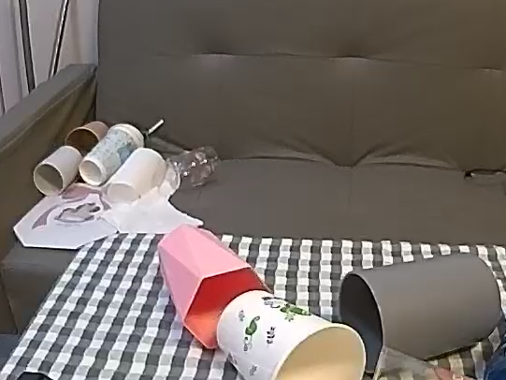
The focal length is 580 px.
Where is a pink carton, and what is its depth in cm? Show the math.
Position in the image: (205, 274)
Endpoints: (175, 306), (229, 249)
Apparent span = √((229 − 175)² + (306 − 249)²) = 79 px
Actual span ≈ 5.5 cm
Distance = focal length × actual span ÷ apparent span = 580 × 5.5 ÷ 79 = 40.4 cm
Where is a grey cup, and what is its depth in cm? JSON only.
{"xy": [417, 308], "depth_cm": 36.0}
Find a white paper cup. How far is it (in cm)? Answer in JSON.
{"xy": [303, 362], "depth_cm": 31.8}
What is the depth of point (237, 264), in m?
0.393
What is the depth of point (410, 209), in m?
1.036
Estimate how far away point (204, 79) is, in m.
1.196
